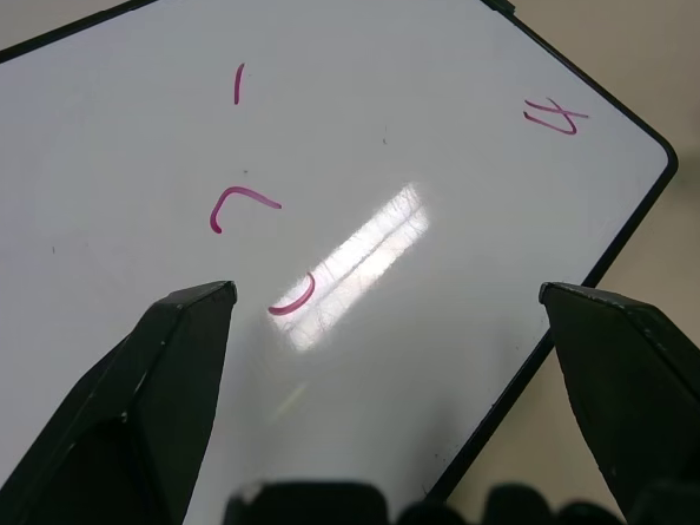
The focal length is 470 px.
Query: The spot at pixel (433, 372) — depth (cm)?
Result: 14.6 cm.
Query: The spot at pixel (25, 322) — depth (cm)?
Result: 12.8 cm.
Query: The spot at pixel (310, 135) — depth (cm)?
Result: 17.3 cm.
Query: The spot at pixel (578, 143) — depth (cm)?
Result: 20.1 cm.
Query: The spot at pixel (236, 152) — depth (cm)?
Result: 16.4 cm.
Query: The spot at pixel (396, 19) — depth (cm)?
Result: 20.8 cm.
